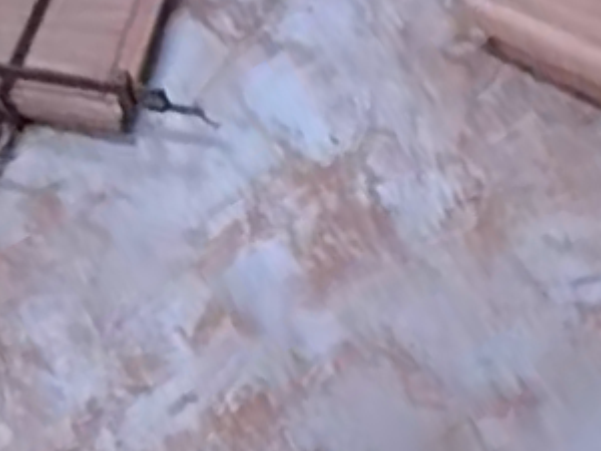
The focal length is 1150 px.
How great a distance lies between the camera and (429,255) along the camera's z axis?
1504 mm

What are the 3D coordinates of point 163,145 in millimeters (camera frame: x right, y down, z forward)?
(-187, -109, 1558)

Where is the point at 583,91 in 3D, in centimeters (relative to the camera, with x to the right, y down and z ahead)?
(38.6, -18.6, 162.6)

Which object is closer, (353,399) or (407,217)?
(353,399)

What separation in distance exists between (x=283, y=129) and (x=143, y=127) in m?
0.195

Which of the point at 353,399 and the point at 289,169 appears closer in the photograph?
the point at 353,399

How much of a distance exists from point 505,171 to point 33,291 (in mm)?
644

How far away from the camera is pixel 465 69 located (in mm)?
1666

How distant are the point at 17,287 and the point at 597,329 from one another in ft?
2.368

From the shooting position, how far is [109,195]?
151.8 centimetres

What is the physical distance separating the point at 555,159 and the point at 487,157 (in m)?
0.088

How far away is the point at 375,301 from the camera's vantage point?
145.7 centimetres

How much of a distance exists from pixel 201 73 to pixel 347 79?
0.212 meters

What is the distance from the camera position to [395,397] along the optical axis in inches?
54.95

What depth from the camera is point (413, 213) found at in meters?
1.540

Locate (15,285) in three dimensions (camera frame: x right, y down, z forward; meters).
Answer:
(-0.362, 0.077, 1.442)

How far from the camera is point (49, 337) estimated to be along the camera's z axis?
1.409 m

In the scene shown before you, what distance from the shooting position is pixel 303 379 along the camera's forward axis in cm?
139.9

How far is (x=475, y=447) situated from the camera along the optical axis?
1.378 meters

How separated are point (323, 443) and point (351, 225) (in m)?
0.306
